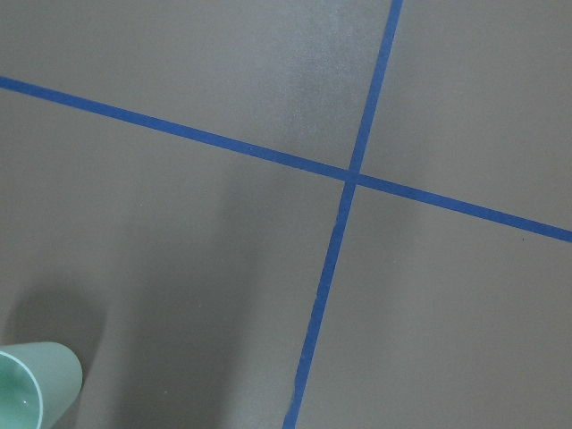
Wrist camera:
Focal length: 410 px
Estimate how far from the lens the point at (475, 94) is. 14.9 inches.
Tell me how far into the scene the point at (455, 240) sits, measured from the camera. Around 14.2 inches.
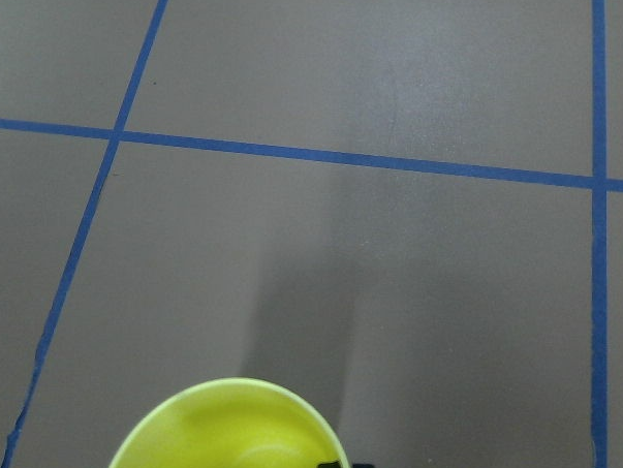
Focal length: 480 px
Estimate how far from the lens the point at (312, 392) is. 13.4 inches.
Tell me how far into the scene the point at (591, 347) sits, measured from the camera. Around 12.9 inches.
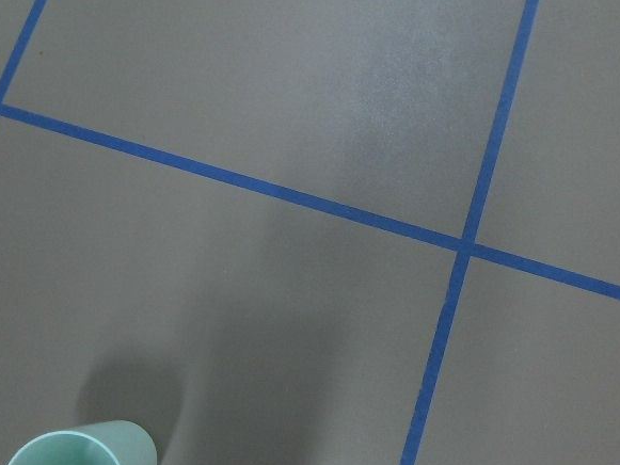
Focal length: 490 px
Estimate how far from the lens the point at (594, 196) is. 14.9 inches.
Tell me how far into the scene the point at (139, 319) sits, measured from the camera. Around 14.7 inches.
